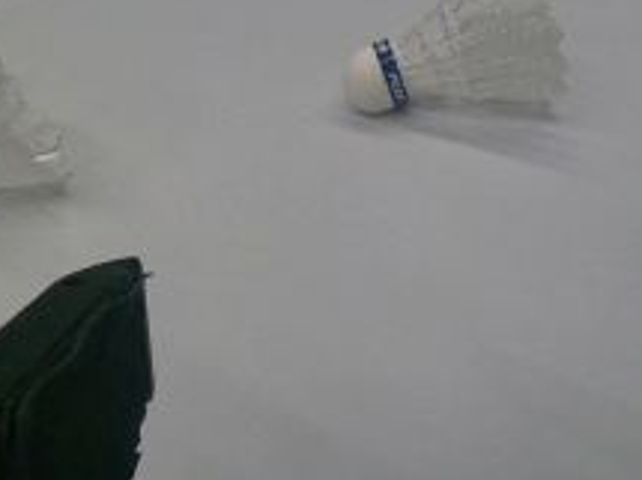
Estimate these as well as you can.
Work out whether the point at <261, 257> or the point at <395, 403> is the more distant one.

The point at <261, 257>

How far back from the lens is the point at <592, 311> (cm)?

18.1 cm

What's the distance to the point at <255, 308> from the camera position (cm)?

19.1 cm

